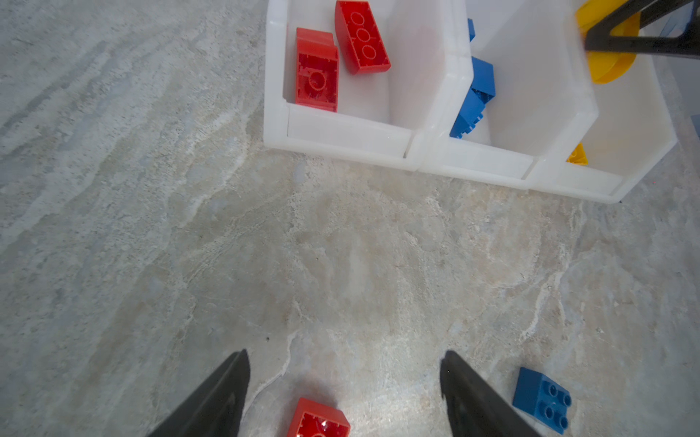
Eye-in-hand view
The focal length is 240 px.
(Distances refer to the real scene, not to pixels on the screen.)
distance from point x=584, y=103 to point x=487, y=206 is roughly 10 centimetres
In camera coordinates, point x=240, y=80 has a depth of 20 centimetres.
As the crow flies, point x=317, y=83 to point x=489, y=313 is 24 centimetres.
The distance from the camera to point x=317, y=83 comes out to 19 centimetres.
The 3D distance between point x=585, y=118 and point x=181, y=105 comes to 31 centimetres.
